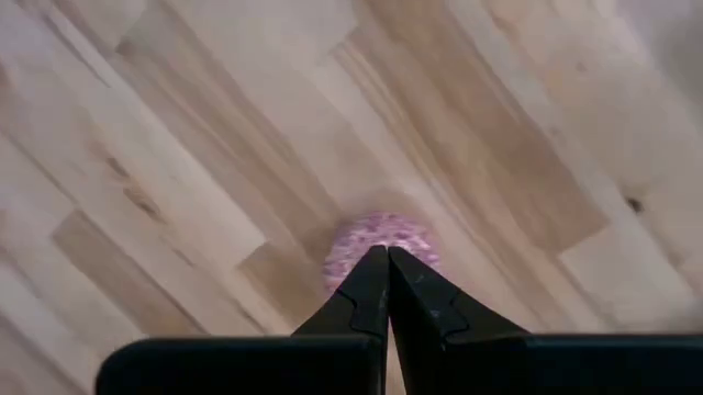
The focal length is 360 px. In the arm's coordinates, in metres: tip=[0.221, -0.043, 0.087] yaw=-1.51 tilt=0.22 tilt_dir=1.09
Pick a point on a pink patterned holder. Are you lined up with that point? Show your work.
Pink patterned holder: pixel (381, 228)
Going straight down, the gripper lands at: (411, 187)
Offset right in the picture ~ -0.015 m
Offset up in the picture ~ -0.024 m
Picture right, in the arm's axes = (cos(yaw), sin(yaw)) = (cos(-1.51), sin(-1.51)) = (0.061, -0.998)
Picture up, in the arm's axes = (-sin(yaw), cos(yaw)) = (0.998, 0.061)
Move = offset right * picture right + offset up * picture up = -0.015 * (0.061, -0.998) + (-0.024) * (0.998, 0.061) = (-0.025, 0.014) m
New position = tip + move = (0.221, -0.043) + (-0.025, 0.014) = (0.196, -0.029) m
Length of the move = sqrt((-0.025)**2 + 0.014**2) = 0.029 m
Lined up (within 0.02 m)? 0.029 >= 0.02, so no
